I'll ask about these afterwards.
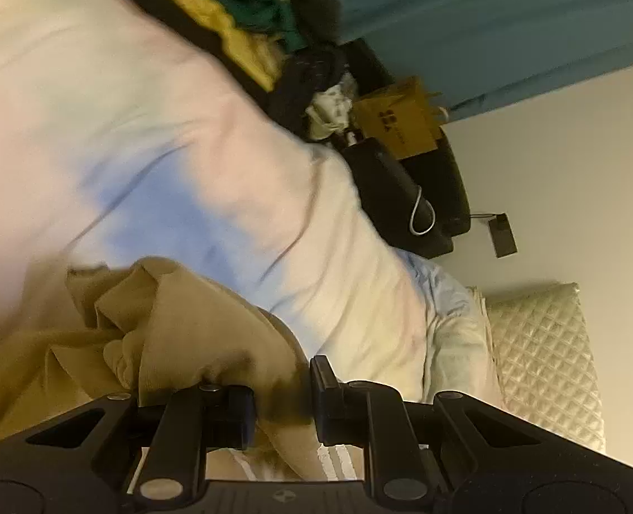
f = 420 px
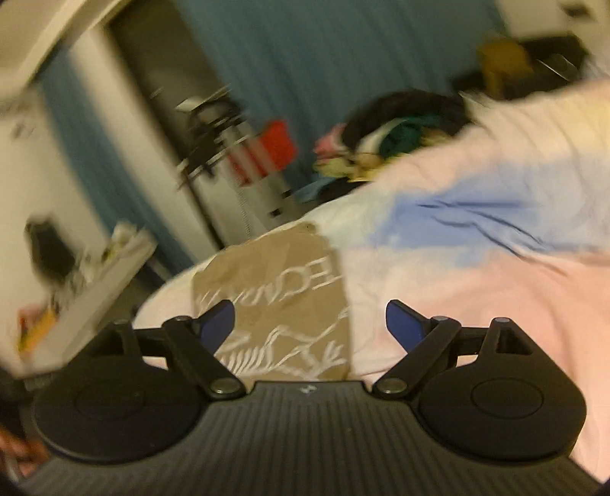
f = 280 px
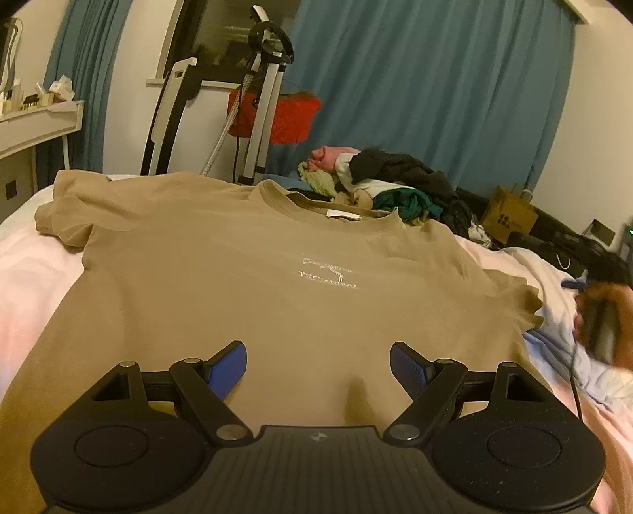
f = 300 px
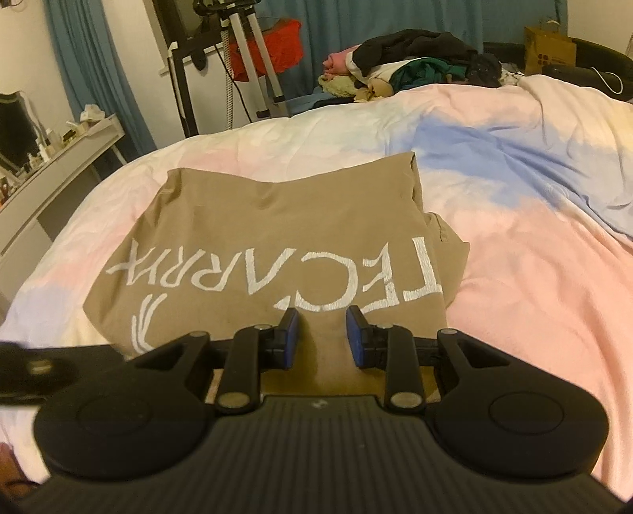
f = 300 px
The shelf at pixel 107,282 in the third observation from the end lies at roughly 1265 mm from the camera.
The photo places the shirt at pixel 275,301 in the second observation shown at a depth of 388 mm.
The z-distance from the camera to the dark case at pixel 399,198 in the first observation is 1189 mm.
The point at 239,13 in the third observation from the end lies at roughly 1140 mm from the camera.
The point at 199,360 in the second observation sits 67 mm from the camera.
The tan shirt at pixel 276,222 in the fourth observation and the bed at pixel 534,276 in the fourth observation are 193 mm apart.
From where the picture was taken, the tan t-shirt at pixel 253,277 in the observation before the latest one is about 263 mm away.
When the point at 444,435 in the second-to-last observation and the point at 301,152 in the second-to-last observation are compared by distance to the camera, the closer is the point at 444,435 in the second-to-last observation.
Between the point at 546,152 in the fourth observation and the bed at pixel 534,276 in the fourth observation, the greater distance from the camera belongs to the point at 546,152 in the fourth observation.
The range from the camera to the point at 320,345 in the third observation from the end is 293 mm.
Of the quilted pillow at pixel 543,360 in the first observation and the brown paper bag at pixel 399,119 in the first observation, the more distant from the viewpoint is the brown paper bag.
